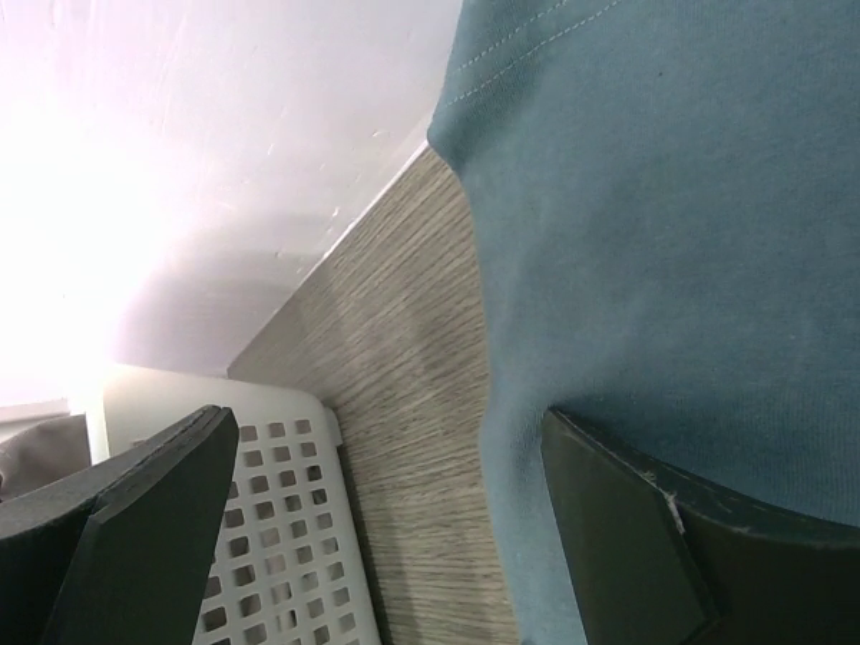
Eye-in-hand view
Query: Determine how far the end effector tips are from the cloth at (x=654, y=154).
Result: approx. 8.8cm
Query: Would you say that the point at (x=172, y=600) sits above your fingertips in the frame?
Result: no
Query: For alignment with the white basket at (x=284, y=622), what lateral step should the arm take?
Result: left: 4.2cm
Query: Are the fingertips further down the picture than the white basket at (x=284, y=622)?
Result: no
